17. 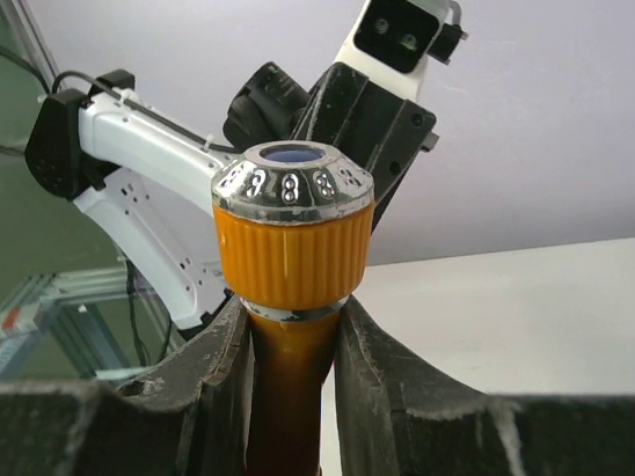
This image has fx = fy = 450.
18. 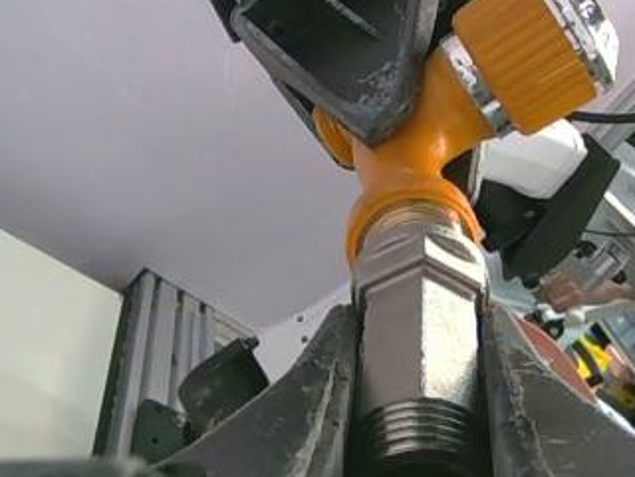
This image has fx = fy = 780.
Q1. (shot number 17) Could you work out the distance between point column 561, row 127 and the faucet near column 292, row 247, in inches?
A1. 30.9

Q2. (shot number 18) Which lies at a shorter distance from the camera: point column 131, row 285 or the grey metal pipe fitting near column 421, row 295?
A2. grey metal pipe fitting near column 421, row 295

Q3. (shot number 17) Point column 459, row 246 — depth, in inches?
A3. 34.3

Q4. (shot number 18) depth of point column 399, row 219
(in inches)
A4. 6.0

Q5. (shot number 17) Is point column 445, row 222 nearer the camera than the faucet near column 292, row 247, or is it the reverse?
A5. faucet near column 292, row 247

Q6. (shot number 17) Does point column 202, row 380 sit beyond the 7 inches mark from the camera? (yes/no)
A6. no

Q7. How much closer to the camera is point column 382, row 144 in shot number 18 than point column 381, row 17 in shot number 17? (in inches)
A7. 2.9

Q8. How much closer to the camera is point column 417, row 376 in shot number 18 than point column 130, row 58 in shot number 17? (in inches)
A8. 23.1

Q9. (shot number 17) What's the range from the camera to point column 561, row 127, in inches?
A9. 29.3

